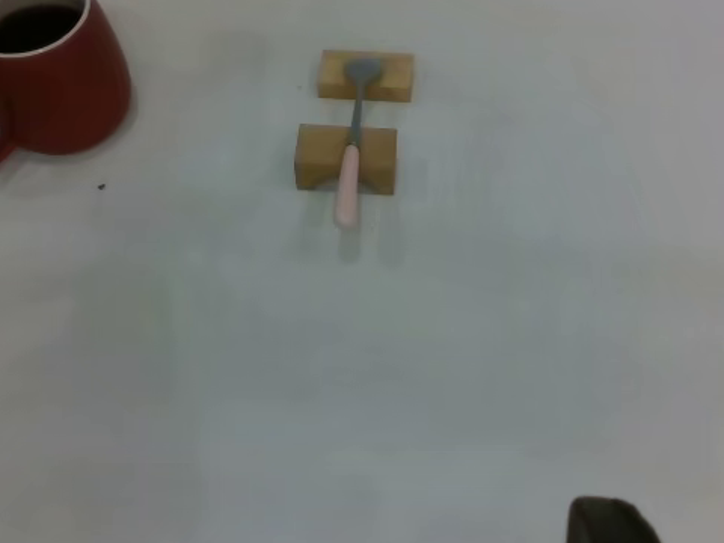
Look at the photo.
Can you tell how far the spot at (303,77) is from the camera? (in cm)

about 61.8 centimeters

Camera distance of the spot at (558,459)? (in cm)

about 47.7 centimeters

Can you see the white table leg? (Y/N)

N

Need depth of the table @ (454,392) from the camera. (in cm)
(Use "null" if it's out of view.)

about 49.7 centimeters

